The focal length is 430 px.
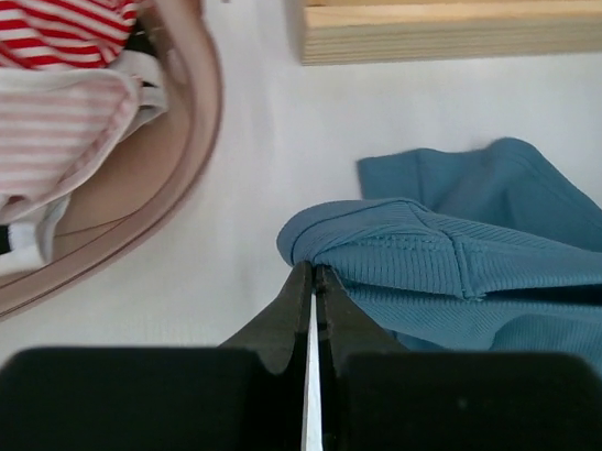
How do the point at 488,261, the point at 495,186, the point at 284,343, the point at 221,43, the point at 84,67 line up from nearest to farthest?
the point at 284,343 < the point at 488,261 < the point at 84,67 < the point at 495,186 < the point at 221,43

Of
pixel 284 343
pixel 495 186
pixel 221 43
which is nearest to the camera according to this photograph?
pixel 284 343

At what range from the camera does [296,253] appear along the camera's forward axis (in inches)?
6.02

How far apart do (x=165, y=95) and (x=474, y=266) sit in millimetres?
244

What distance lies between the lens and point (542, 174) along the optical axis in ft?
1.068

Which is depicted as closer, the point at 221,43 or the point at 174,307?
the point at 174,307

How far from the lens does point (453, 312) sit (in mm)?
165

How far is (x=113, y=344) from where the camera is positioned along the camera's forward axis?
29.2 centimetres

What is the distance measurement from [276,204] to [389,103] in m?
0.127

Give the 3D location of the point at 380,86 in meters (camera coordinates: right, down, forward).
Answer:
(0.066, -0.116, 0.354)

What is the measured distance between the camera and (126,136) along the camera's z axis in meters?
0.300

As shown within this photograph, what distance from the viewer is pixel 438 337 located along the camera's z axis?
6.73 inches

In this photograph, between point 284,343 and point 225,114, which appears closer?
point 284,343

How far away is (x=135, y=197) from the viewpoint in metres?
0.289

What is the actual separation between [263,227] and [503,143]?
0.200 metres

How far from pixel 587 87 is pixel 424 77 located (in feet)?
0.507

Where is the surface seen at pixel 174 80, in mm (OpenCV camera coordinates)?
(-89, -102, 306)

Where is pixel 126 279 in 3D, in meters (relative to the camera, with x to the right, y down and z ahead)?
(-0.121, 0.038, 0.302)

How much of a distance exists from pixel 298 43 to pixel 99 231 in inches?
8.35

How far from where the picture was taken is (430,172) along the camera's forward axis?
0.329m

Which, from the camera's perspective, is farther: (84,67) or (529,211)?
(529,211)

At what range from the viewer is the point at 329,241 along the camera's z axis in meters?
0.150

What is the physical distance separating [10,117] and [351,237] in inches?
8.24
